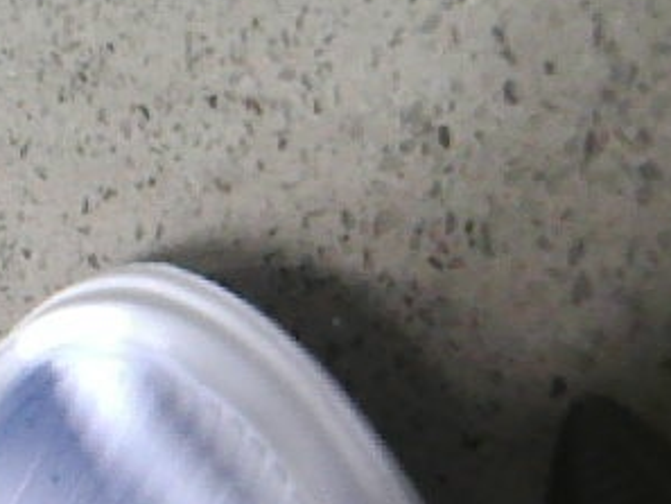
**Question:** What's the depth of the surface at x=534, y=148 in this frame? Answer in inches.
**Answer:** 5.4

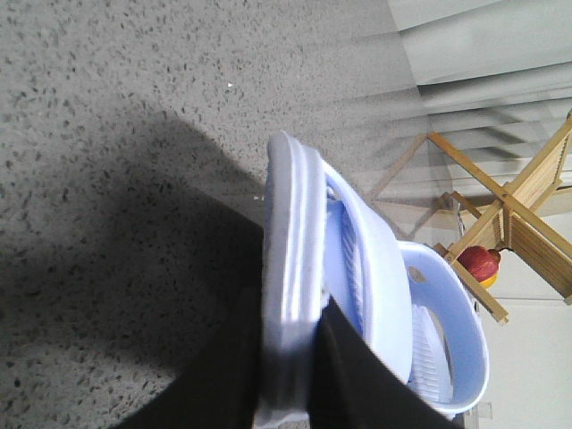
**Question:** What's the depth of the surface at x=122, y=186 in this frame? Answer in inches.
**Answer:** 6.1

